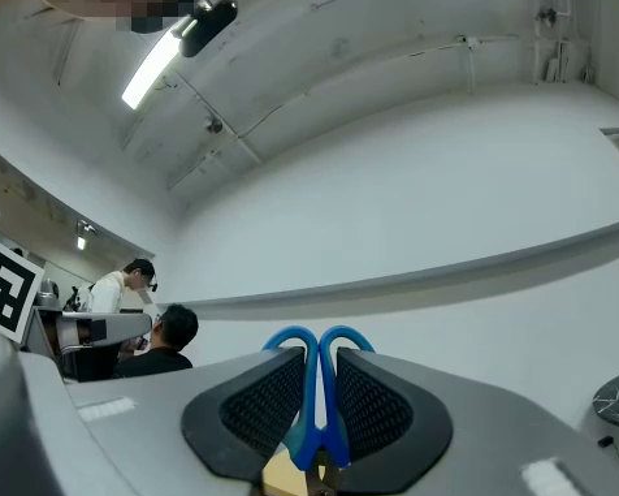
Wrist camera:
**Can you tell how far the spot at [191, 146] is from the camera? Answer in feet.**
6.9 ft.

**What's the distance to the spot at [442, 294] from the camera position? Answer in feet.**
2.8 ft.

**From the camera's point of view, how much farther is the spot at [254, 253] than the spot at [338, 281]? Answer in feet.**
1.5 ft.

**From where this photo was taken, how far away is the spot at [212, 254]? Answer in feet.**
5.8 ft.

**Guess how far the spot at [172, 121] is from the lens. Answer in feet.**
5.9 ft.

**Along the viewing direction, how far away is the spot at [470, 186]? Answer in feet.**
2.7 ft.

